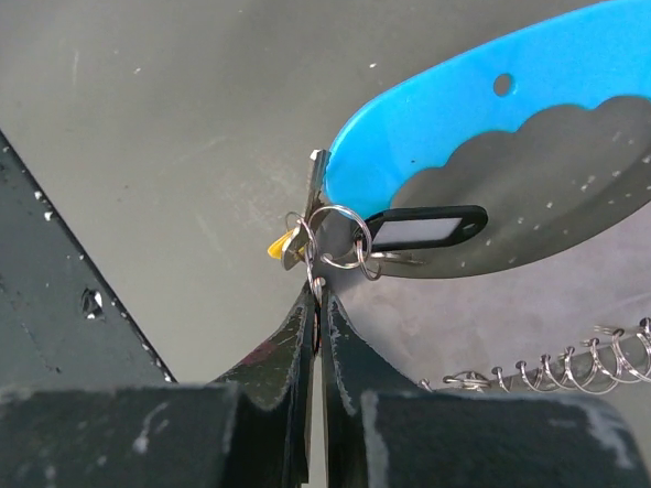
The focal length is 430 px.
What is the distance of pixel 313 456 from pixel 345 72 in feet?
0.56

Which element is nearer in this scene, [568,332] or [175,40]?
[568,332]

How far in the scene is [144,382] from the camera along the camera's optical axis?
0.801ft

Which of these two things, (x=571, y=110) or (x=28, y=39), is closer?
(x=571, y=110)

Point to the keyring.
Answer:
(367, 250)

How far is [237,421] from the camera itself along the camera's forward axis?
0.108 ft

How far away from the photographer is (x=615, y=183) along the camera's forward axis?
6.65 inches

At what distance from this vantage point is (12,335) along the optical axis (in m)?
0.28

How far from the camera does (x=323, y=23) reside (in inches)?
8.38

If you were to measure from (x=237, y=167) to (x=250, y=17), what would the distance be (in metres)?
0.08

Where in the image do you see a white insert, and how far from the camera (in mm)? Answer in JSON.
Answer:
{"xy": [424, 228], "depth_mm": 136}

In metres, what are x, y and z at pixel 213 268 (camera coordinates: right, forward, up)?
(-0.060, 0.232, -0.013)

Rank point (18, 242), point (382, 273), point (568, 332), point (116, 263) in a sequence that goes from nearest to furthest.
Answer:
point (568, 332) < point (382, 273) < point (116, 263) < point (18, 242)

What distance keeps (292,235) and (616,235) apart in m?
0.13

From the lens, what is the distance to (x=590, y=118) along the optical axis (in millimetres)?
172

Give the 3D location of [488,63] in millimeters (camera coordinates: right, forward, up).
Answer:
(44, 114, 48)

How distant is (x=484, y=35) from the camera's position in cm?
18.7

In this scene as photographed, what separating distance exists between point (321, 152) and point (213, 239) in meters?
0.13

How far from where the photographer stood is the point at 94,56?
10.40 inches
